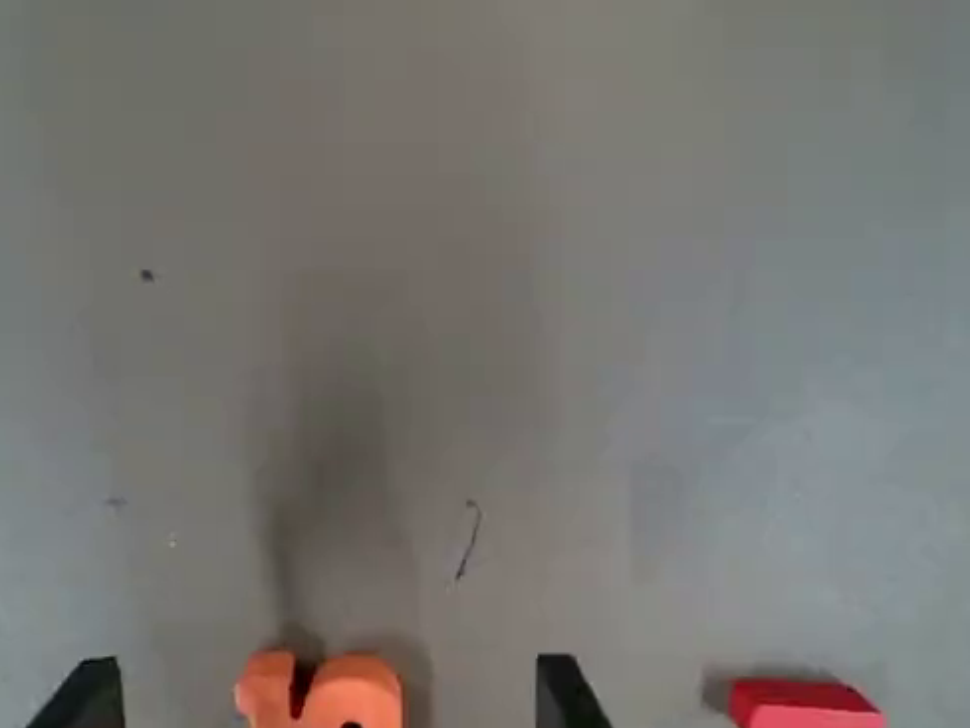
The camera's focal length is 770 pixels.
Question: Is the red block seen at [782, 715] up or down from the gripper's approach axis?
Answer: Shift down.

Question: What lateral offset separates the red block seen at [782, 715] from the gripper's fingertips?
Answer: From here, 10.4 centimeters right.

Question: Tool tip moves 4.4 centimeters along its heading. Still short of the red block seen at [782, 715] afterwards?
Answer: no

